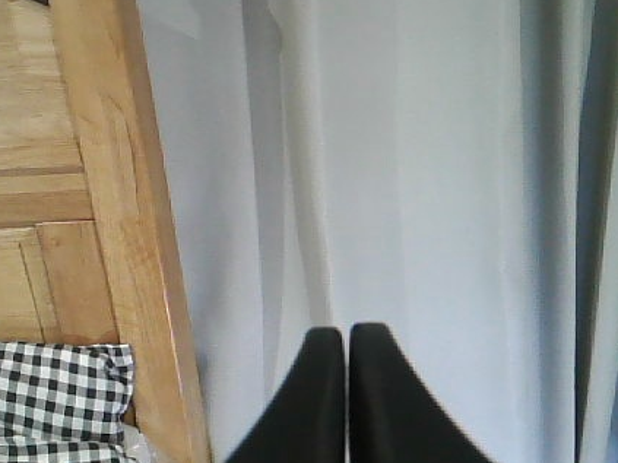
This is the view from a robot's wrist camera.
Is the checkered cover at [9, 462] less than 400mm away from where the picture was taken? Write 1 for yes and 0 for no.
0
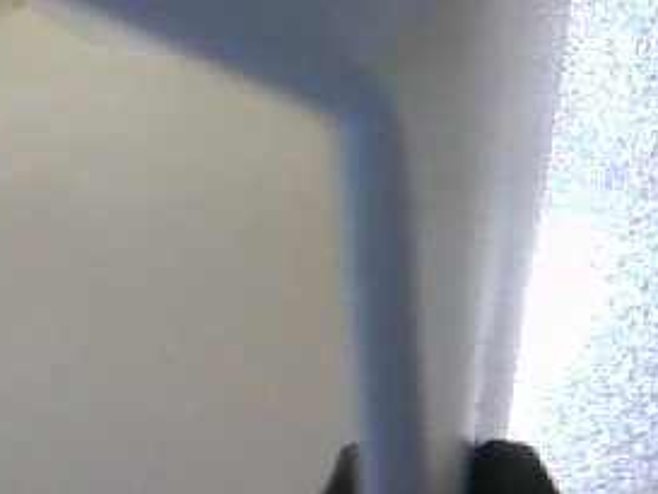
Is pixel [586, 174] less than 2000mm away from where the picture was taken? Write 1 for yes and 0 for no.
1
